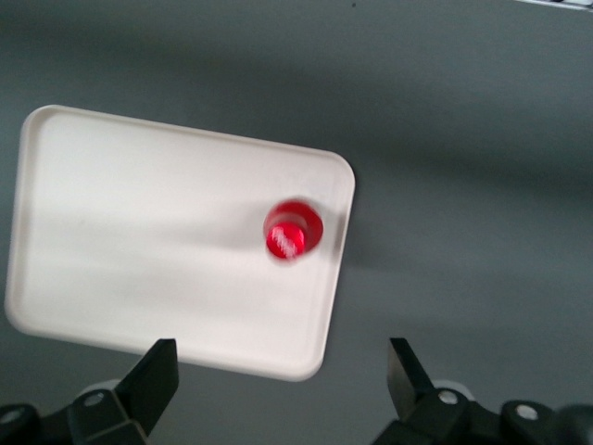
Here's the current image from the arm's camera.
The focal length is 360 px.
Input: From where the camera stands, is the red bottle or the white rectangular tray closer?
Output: the red bottle
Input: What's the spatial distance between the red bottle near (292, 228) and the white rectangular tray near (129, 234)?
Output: 9.1 inches
